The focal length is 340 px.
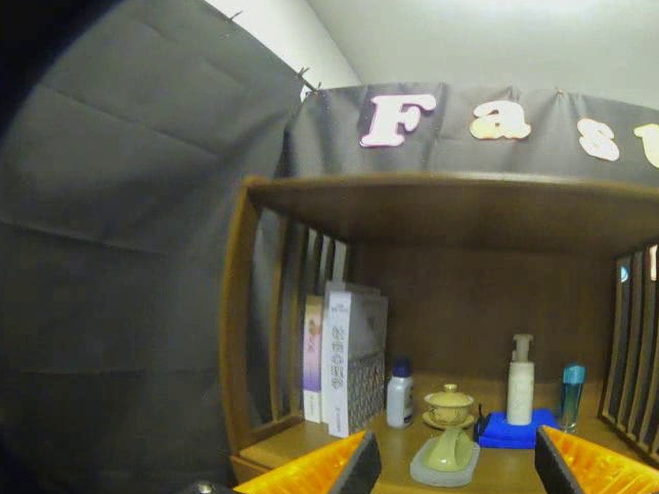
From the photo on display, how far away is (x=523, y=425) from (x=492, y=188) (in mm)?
418

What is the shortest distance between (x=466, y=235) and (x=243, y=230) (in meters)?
0.328

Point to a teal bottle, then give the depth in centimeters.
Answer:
(572, 395), 36.5 centimeters

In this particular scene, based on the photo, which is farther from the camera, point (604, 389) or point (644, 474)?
point (604, 389)

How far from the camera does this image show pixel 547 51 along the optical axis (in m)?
1.579

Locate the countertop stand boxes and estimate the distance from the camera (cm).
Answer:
(349, 359), 43.4 cm

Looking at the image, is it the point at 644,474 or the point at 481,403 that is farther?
the point at 481,403

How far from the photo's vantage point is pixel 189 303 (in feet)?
2.984

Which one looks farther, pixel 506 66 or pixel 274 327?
pixel 506 66

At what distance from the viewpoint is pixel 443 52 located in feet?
6.639

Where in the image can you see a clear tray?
[446, 456]

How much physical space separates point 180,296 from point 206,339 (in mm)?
158

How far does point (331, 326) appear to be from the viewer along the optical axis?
44.9 centimetres

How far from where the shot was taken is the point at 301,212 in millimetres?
463

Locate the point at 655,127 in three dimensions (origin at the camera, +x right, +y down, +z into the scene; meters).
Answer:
(1.243, -0.677, 0.820)

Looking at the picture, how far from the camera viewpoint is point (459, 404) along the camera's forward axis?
428mm

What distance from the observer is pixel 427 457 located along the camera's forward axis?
302 mm

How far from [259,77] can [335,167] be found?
591 mm

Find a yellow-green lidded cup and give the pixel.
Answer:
(448, 408)

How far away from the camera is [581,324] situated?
464 millimetres

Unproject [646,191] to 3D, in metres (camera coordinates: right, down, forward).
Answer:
(0.279, -0.075, 0.204)

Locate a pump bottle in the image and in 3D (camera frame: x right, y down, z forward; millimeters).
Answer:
(520, 382), at (287, 245, 422)

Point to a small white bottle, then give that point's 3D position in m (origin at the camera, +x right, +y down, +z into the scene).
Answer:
(400, 394), at (0.095, 0.255, 0.456)
